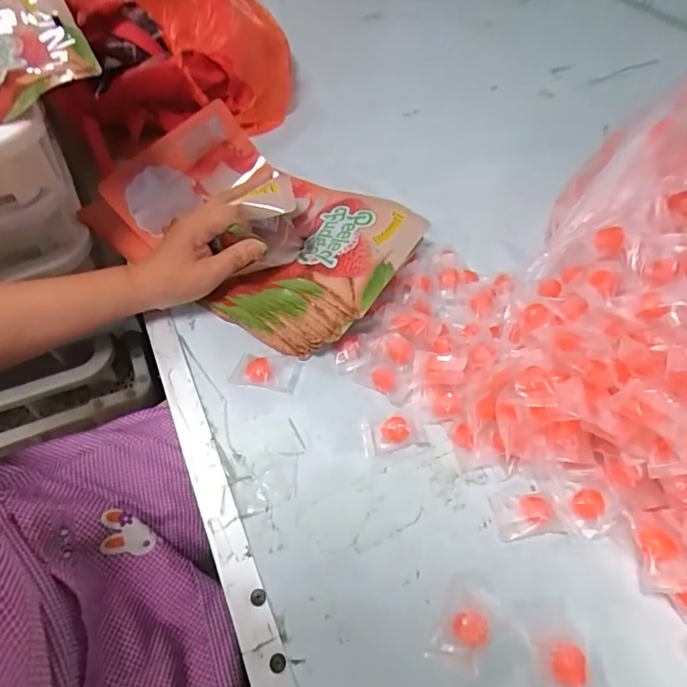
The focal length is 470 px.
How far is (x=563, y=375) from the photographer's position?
0.352 metres

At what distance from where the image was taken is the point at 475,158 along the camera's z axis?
1.061 meters

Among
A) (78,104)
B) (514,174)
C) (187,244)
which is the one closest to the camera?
(187,244)

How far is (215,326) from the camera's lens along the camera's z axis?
450mm

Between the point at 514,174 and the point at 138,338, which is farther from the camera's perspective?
the point at 514,174

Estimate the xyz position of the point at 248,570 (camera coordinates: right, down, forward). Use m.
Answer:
(-0.064, 0.154, 0.319)

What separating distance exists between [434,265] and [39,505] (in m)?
0.396

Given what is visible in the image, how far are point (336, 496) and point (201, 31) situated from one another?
589 mm

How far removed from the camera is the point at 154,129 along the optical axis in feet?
1.997

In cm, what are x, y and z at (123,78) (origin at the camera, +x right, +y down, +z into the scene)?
(-27.5, -33.0, 58.8)

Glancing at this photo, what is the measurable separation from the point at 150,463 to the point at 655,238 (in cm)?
47.0

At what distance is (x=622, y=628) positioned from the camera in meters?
0.306

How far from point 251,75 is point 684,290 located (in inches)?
21.84

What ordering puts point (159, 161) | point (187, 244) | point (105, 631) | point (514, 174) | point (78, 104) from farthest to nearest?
point (514, 174) → point (78, 104) → point (159, 161) → point (187, 244) → point (105, 631)

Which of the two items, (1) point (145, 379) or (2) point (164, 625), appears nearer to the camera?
(2) point (164, 625)

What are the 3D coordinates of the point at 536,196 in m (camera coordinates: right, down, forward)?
(0.461, -0.352, 1.127)

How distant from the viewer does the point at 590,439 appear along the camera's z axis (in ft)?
1.142

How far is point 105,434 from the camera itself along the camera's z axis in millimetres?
428

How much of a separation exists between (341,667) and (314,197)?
0.429 meters

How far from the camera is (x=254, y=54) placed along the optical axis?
1.977ft

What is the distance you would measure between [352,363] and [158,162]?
0.273 meters

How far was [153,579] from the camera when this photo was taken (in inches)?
14.99
